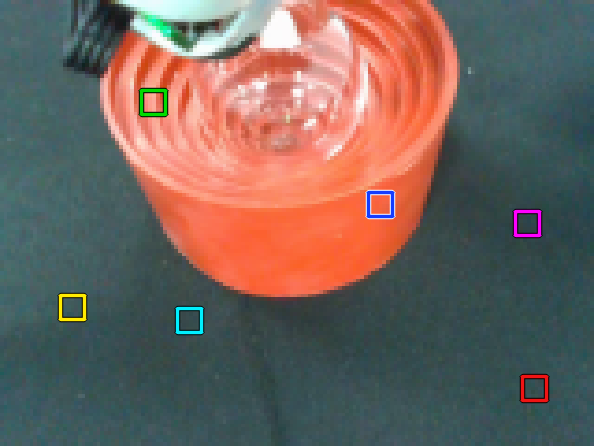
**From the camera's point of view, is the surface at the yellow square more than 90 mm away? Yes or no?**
Yes.

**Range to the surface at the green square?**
157 mm.

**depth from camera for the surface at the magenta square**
182 mm.

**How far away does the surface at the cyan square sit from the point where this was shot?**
170 mm.

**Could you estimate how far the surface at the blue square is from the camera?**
143 mm.

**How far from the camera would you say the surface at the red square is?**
155 mm.

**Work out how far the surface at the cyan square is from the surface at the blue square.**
68 mm.

